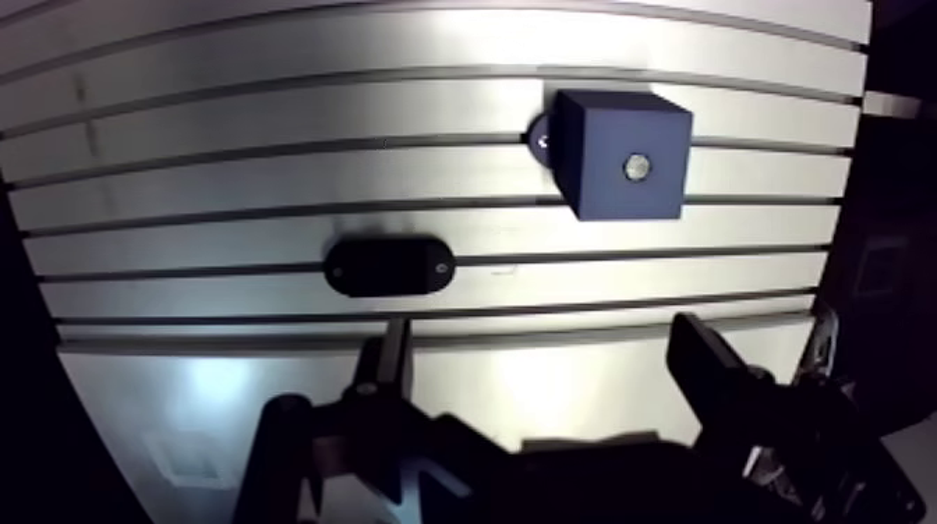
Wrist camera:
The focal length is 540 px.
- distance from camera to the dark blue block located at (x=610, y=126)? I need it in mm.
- about 310 millimetres
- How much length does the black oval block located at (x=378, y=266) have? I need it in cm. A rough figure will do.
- about 10 centimetres
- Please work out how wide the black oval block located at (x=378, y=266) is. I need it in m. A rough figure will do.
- about 0.04 metres
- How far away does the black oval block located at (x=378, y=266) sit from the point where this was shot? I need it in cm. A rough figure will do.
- about 41 centimetres
